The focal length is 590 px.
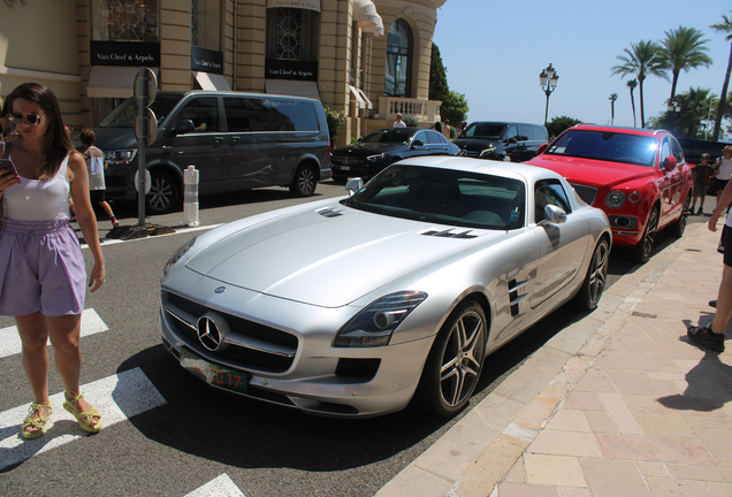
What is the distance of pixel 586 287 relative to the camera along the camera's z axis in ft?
18.4

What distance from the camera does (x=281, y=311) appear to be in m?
3.00

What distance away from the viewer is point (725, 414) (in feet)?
11.9

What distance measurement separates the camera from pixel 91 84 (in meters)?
17.7

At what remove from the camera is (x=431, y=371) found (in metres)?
3.21

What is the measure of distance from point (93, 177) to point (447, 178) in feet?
19.6

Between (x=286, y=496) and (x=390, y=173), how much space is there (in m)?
3.10

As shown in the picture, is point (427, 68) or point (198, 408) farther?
point (427, 68)

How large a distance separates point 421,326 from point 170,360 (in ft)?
6.46

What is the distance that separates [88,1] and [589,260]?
17.5 metres

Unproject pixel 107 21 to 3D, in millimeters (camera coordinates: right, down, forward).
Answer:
(-7945, -6989, 18016)

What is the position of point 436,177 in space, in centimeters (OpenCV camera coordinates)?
(58, -58, 481)

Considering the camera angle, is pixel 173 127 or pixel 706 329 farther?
pixel 173 127

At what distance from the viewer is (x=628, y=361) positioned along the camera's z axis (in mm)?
4434

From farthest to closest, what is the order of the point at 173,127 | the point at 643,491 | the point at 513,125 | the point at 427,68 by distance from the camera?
the point at 427,68, the point at 513,125, the point at 173,127, the point at 643,491

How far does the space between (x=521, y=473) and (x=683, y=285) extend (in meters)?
5.06

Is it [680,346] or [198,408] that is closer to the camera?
[198,408]

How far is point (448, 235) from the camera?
4055 millimetres

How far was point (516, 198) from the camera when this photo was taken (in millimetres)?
4578

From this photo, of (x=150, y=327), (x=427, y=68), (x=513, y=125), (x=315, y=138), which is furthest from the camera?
(x=427, y=68)

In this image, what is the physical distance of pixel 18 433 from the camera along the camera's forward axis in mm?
3070

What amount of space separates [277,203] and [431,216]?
7.89 meters

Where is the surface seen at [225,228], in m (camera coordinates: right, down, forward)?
(-1.06, -0.15, 4.41)
